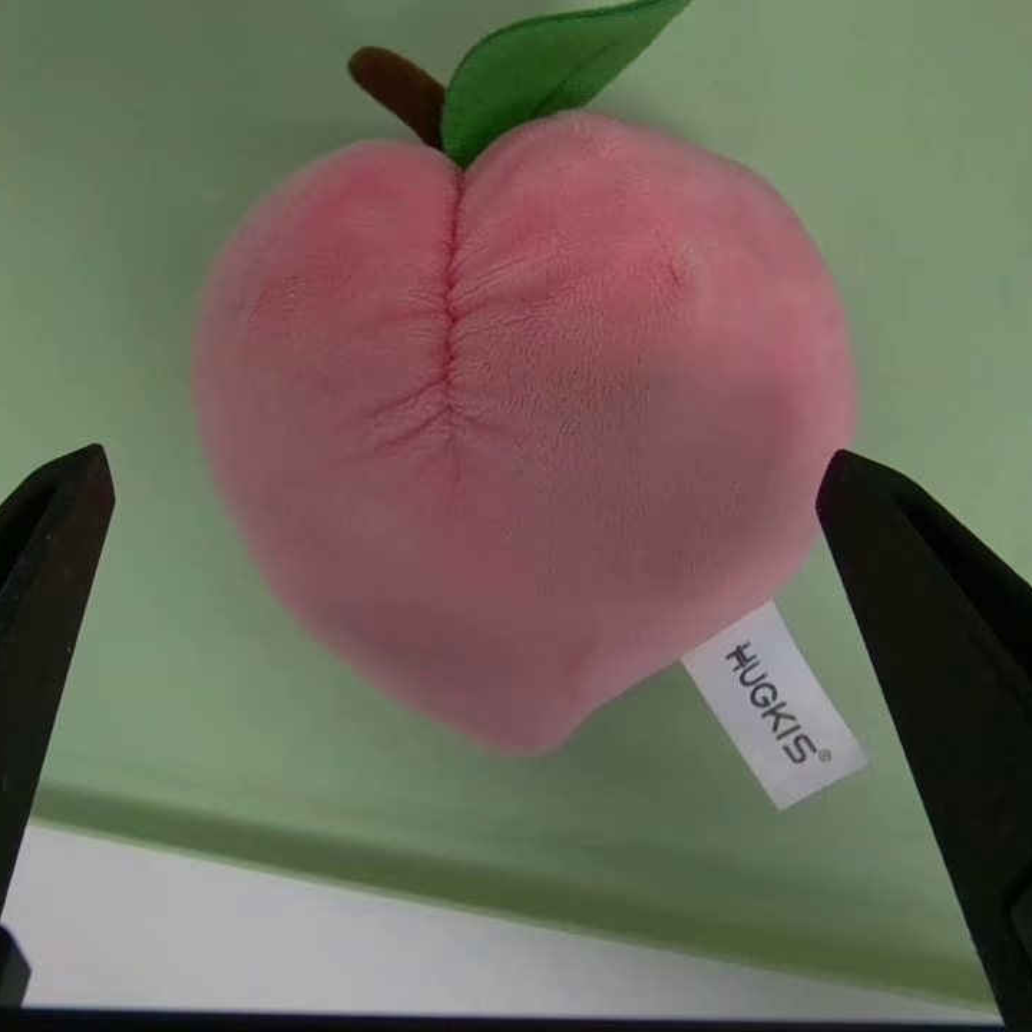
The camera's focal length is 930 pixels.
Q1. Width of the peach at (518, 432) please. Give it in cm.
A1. 11.2

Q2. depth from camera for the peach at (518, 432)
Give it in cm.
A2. 14.9

